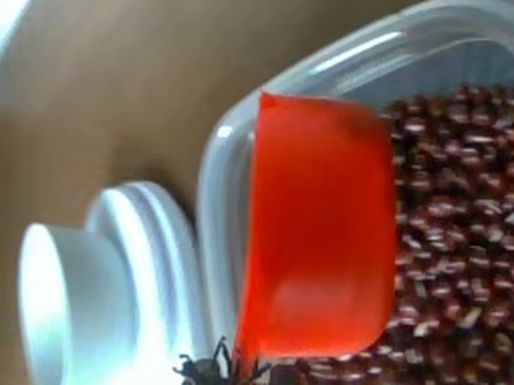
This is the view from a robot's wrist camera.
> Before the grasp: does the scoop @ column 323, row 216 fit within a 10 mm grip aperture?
no
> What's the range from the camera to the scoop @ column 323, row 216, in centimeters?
about 12.2 cm
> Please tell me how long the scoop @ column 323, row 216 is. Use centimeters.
about 5.0 cm
